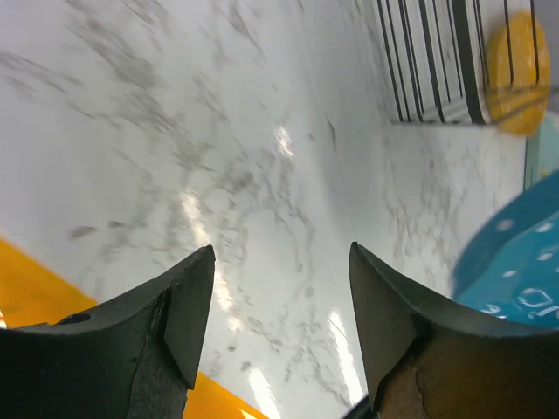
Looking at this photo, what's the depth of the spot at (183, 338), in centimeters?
around 10.4 centimeters
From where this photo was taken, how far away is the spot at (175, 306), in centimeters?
around 9.7 centimeters
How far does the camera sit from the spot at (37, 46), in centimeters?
around 21.1 centimeters
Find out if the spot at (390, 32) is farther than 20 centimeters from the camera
yes
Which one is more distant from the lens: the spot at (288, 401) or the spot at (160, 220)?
the spot at (288, 401)
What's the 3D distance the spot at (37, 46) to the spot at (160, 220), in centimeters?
around 13.4 centimeters
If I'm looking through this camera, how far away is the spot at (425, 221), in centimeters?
around 45.7 centimeters
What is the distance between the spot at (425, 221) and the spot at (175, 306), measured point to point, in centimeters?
around 42.2 centimeters
